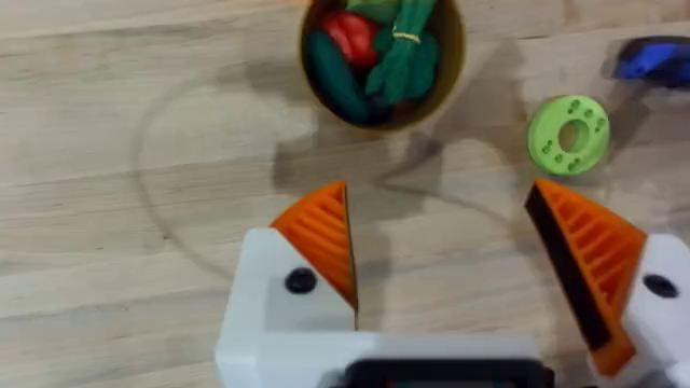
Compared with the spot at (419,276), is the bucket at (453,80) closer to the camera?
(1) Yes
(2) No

1

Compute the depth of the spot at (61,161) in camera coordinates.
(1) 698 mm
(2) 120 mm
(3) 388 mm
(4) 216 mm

3

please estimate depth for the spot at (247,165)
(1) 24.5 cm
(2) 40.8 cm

2

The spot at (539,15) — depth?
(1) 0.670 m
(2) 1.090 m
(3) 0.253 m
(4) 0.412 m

4

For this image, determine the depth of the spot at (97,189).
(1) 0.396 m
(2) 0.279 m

1

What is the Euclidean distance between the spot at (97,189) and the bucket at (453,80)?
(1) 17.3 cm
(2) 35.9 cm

2

